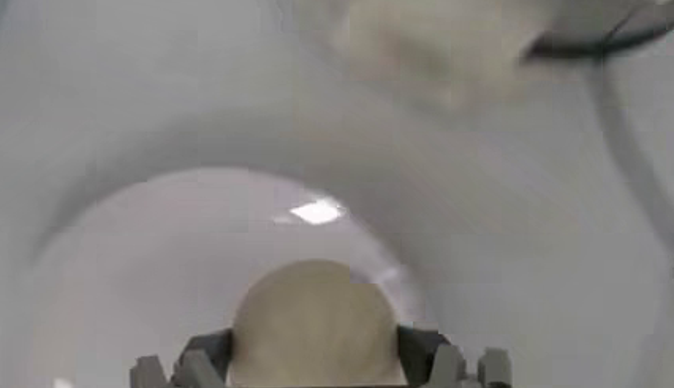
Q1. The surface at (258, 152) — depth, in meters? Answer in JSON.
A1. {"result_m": 0.41}

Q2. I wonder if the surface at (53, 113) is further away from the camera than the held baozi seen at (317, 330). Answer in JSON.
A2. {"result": true}

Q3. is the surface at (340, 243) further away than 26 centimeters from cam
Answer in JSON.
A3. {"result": true}

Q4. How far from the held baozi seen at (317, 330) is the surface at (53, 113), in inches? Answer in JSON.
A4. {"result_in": 11}

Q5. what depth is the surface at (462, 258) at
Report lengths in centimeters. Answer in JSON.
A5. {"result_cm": 44}

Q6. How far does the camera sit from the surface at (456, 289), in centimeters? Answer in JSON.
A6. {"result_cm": 44}

